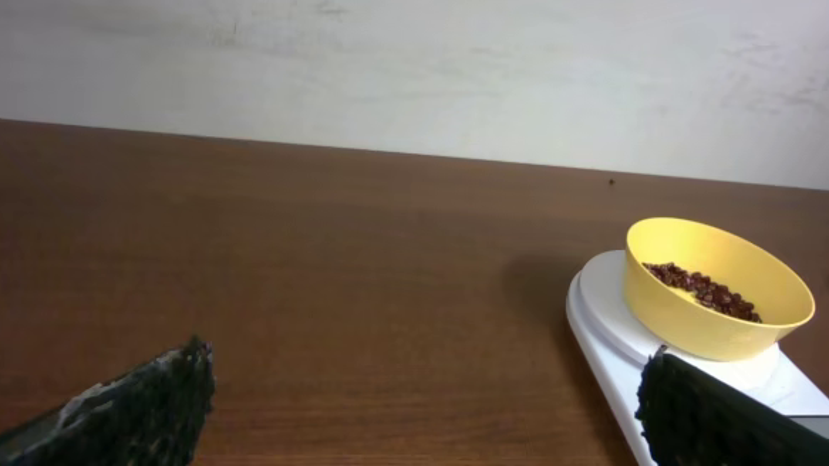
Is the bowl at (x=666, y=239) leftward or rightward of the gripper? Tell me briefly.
Should be right.

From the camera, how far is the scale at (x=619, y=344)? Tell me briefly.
Around 31.4 cm.

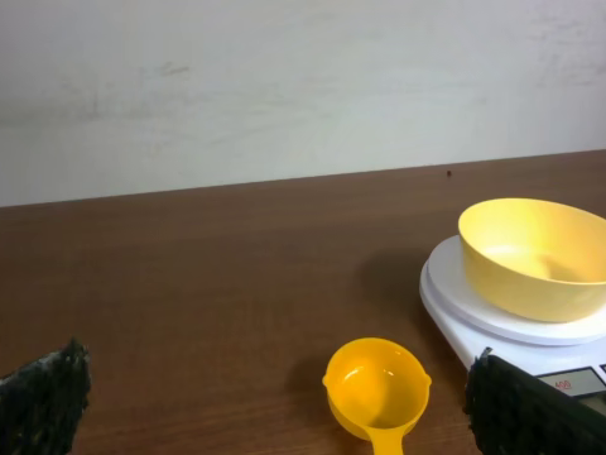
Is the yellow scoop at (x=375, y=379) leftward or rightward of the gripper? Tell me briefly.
Should be right.

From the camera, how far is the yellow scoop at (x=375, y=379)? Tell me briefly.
Around 28.0 cm.

